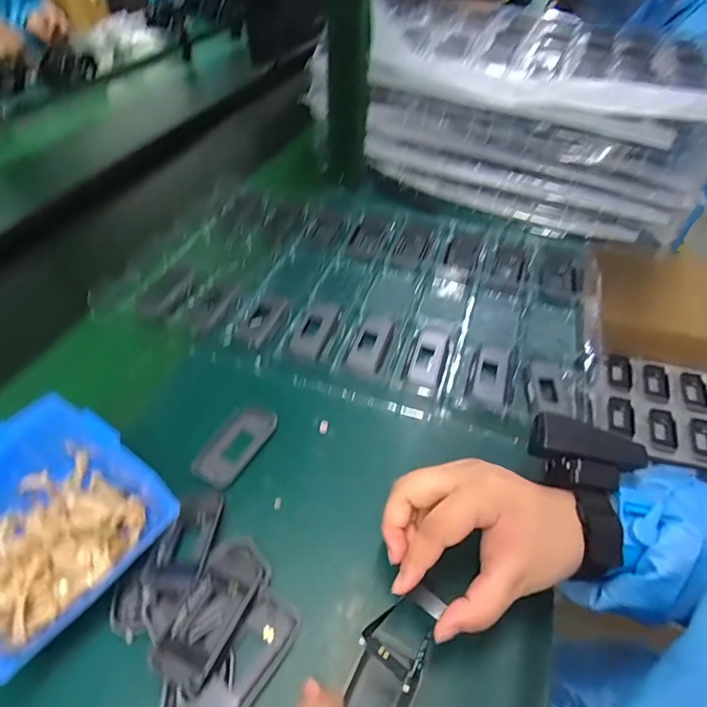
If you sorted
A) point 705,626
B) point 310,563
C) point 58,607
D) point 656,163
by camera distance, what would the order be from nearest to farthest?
point 705,626
point 58,607
point 310,563
point 656,163

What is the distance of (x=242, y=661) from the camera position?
11.63 inches

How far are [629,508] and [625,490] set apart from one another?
13 millimetres

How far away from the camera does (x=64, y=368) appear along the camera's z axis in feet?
1.49

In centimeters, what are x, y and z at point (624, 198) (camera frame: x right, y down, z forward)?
(32.1, -18.3, 58.3)

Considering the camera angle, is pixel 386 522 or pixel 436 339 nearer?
pixel 386 522

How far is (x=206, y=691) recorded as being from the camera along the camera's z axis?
0.28m

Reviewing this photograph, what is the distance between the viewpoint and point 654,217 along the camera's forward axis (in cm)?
58.3

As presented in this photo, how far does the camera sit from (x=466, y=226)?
2.047 ft

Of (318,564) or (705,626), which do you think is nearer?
(705,626)

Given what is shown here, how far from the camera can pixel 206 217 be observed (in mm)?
626

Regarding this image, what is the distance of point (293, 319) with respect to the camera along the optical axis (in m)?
0.52

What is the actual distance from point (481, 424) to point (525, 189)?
36.2 cm

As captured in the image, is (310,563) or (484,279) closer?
(310,563)

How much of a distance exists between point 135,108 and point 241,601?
4.028ft

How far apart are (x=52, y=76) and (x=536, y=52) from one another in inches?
39.11

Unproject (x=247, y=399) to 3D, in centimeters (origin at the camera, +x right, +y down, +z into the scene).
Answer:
(-9.6, 4.1, 44.5)

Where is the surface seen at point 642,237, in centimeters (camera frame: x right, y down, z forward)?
(35.5, -14.3, 60.6)

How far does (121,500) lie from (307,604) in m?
0.15

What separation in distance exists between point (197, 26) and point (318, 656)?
67.52 inches

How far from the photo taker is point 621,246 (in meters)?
0.63

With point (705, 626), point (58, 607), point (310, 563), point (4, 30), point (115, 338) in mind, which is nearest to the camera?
point (705, 626)

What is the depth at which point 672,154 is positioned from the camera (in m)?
0.54
